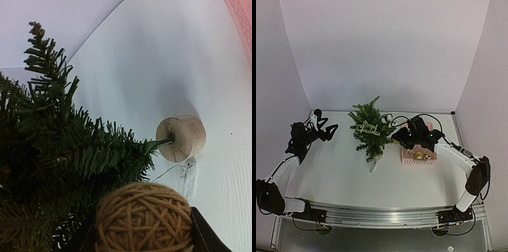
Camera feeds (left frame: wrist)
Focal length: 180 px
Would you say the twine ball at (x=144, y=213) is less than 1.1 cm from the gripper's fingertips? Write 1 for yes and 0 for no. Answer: 0
